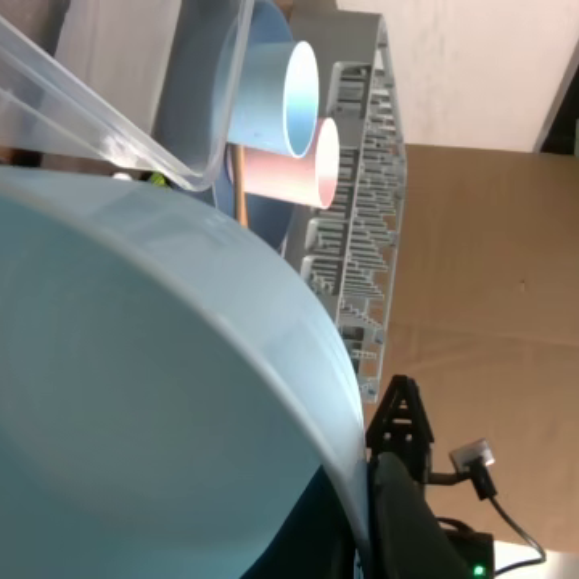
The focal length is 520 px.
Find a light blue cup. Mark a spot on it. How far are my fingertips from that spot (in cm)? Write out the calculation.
Where the fingertips would meet: pixel (355, 475), depth ≈ 9.5 cm
Light blue cup: pixel (272, 126), depth ≈ 33.7 cm
Forward = object depth − fingertip depth = 33.7 − 9.5 = 24.2 cm
Right of the fingertips ≈ -5.6 cm
Down from the fingertips ≈ -14.0 cm
Distance = √(forward² + right² + down²) = √(24.2² + (-5.6)² + (-14.0)²) = 28.5 cm
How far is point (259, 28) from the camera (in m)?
0.409
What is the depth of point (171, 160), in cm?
19.3
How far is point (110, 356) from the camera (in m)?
0.133
